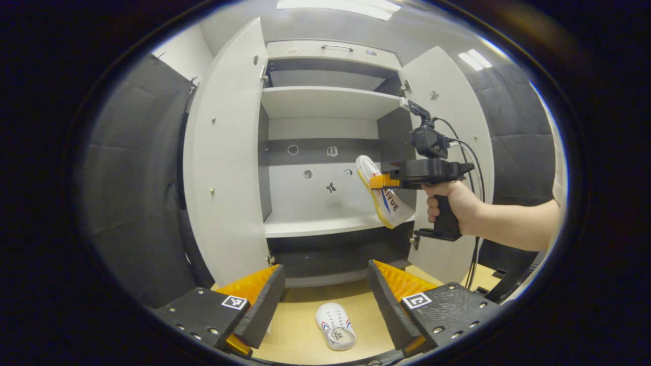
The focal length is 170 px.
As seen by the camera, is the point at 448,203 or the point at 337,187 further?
the point at 337,187

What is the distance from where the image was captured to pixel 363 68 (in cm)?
46.6

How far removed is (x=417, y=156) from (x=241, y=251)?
534 mm

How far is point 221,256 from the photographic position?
0.515ft

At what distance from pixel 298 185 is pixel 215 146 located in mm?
479

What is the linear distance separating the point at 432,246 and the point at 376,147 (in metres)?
0.517

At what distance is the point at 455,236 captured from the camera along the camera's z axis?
0.497 feet

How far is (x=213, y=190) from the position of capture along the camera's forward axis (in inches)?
6.50

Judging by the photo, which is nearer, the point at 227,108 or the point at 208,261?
the point at 208,261

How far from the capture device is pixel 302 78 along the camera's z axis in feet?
1.783

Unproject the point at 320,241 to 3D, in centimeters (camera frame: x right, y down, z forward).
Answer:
(-1.8, 28.0, 66.9)

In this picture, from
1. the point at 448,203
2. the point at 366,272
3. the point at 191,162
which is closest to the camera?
the point at 191,162

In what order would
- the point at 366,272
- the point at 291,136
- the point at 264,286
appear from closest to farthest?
the point at 264,286 < the point at 366,272 < the point at 291,136

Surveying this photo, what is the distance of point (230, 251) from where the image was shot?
186 mm

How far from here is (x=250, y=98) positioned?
290 mm

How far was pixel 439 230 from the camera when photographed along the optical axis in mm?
184

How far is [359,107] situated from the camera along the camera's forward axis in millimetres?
546

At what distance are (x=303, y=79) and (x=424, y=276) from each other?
3.504 ft

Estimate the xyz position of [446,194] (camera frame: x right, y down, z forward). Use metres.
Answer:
(0.165, 0.015, 0.174)

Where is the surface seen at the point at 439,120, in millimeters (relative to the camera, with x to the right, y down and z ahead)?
(308, -195, 322)

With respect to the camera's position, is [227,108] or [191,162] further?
[227,108]

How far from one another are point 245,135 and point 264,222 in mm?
316

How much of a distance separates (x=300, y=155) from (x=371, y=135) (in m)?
0.329
